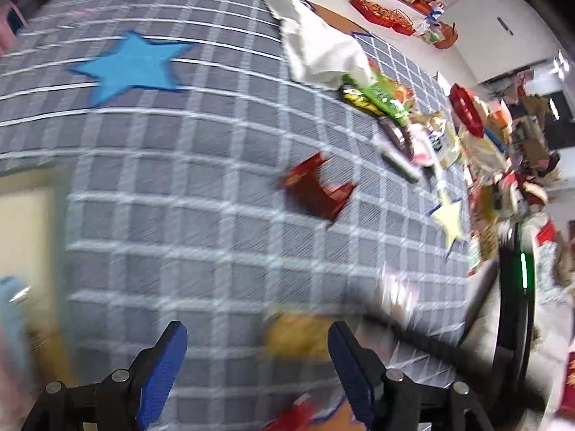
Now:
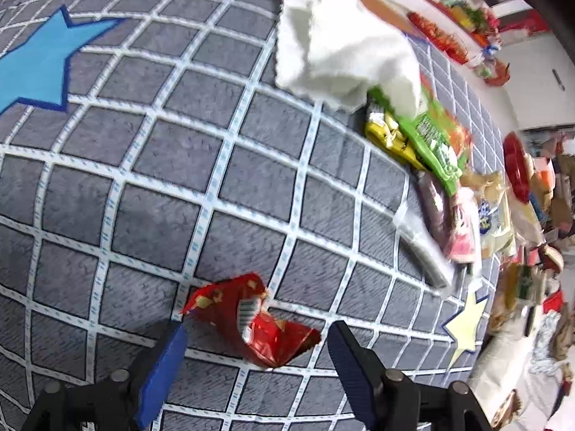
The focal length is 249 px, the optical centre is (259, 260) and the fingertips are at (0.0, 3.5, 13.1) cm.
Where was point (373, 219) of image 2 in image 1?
[362, 143]
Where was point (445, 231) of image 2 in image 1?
[407, 147]
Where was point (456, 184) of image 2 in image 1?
[405, 120]
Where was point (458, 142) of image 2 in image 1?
[401, 96]
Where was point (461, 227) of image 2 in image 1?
[416, 144]
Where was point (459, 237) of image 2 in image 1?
[417, 150]
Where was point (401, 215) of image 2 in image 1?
[377, 140]
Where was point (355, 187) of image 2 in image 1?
[347, 127]
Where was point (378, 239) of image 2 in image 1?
[368, 153]
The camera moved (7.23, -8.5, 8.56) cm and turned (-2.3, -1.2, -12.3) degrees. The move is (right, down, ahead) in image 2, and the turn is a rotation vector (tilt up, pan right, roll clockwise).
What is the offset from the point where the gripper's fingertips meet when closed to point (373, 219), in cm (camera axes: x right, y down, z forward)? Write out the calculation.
In image 1: (362, 143)
Lens distortion: too large to triangulate
Estimated depth ≈ 14.3 cm
Right of the camera ≈ 7.1 cm
Down from the camera ≈ -2.6 cm
From the fingertips = (right, down, depth) - fingertips = (7.1, -2.6, 14.3) - (0.0, 3.5, 13.1) = (7.1, -6.1, 1.2) cm
If I closed now, would that point be between the fingertips? no
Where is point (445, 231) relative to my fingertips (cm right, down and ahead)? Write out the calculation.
In image 1: (407, 147)
Lens distortion: too large to triangulate
Estimated depth ≈ 15.5 cm
Right of the camera ≈ 14.6 cm
Down from the camera ≈ -2.3 cm
From the fingertips = (right, down, depth) - fingertips = (14.6, -2.3, 15.5) - (0.0, 3.5, 13.1) = (14.6, -5.8, 2.4) cm
If I closed now, would that point be between the fingertips? no
